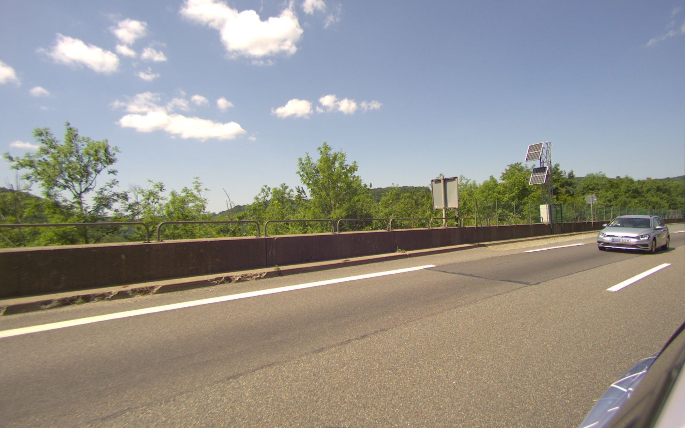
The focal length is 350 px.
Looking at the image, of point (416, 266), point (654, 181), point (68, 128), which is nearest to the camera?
point (416, 266)

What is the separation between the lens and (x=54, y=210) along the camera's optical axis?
17.6 metres

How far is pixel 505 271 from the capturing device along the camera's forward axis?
886 cm

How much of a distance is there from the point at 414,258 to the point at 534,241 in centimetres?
980

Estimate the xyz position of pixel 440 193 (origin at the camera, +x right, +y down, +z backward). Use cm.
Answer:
(441, -69, -1530)

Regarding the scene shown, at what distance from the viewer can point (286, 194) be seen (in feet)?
89.9

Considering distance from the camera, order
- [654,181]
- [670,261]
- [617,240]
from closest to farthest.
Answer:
[670,261] → [617,240] → [654,181]

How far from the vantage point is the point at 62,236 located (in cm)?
1490

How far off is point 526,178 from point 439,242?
79.0 ft

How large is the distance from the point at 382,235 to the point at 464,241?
5.44 metres

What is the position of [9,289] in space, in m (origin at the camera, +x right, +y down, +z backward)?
(-5.16, 1.20, -5.56)

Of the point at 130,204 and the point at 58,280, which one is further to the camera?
the point at 130,204

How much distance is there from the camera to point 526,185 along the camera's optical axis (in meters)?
32.5

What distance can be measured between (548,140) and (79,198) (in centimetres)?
2873

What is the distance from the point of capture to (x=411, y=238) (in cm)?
1269

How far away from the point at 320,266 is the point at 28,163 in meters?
14.9

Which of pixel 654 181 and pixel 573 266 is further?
pixel 654 181

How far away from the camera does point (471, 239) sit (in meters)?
15.6

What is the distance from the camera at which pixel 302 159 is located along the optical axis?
17.9 metres

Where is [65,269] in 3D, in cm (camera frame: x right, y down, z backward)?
(-463, 98, -603)

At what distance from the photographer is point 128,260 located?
6.67 metres

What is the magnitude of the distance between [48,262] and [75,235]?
39.9 feet

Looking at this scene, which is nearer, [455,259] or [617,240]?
[455,259]
